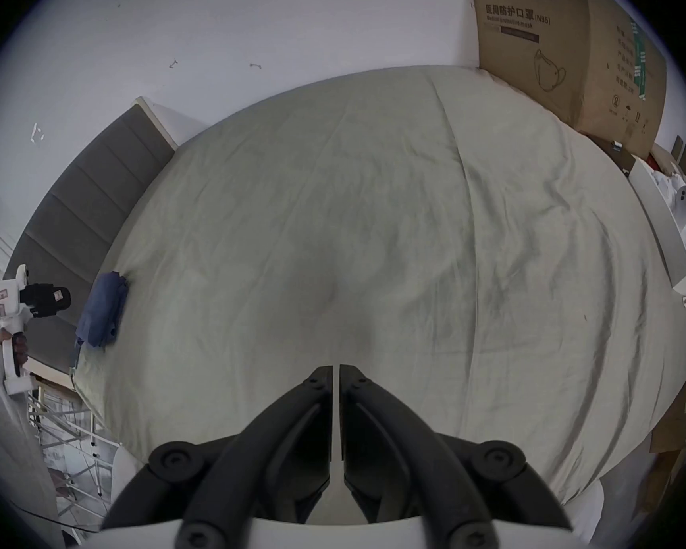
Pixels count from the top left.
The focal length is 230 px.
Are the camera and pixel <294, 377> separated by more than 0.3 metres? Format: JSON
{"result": false}
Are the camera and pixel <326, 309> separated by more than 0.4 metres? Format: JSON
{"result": false}
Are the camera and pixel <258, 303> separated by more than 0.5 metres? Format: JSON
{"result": false}
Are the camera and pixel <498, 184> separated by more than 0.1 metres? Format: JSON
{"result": true}
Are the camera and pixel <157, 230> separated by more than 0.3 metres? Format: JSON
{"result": true}
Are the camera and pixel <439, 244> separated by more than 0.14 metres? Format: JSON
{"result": true}
